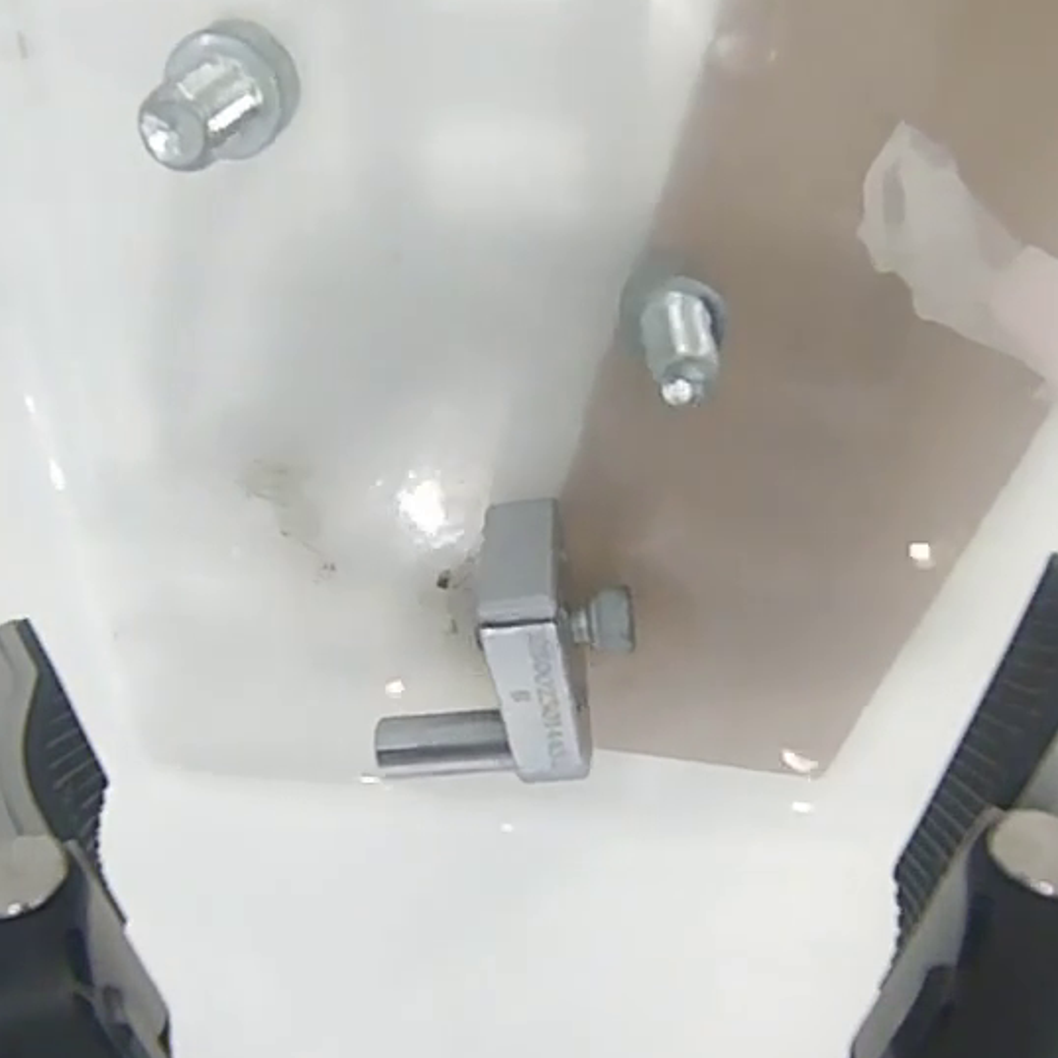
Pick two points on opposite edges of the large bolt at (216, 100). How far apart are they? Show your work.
Physical size ~ 1.4 cm
Opposite edges: (190, 36), (241, 159)
Size in the image = sqrt((241 - 190)**2 + (159 - 36)**2) = 133 px
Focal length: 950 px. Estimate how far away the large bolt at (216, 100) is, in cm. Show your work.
Depth = focal length * physical size / size in the image = 950 * 1.4 / 133 = 10.0 cm
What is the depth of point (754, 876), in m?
0.20
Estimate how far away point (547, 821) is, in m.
0.19
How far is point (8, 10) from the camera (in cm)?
9.8
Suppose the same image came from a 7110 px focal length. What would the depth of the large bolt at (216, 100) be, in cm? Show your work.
Depth = focal length * physical size / size in the image = 7110 * 1.4 / 133 = 74.8 cm
